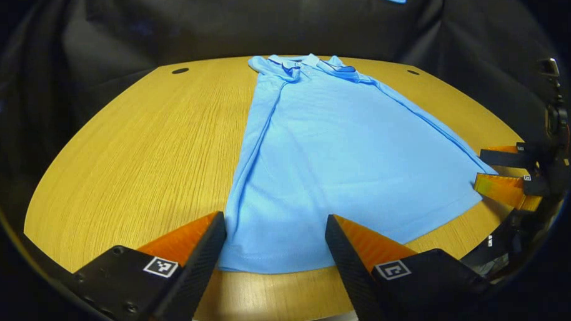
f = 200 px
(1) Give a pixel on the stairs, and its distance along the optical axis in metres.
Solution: No stairs in view, so I can't say.
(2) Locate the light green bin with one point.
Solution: This photo doesn't show any light green bin.
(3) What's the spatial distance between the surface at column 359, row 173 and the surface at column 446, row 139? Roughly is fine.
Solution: 0.20 meters.
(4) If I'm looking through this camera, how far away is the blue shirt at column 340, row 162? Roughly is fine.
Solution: 0.21 meters.
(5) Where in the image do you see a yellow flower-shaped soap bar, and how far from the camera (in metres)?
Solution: I can't spot any yellow flower-shaped soap bar.
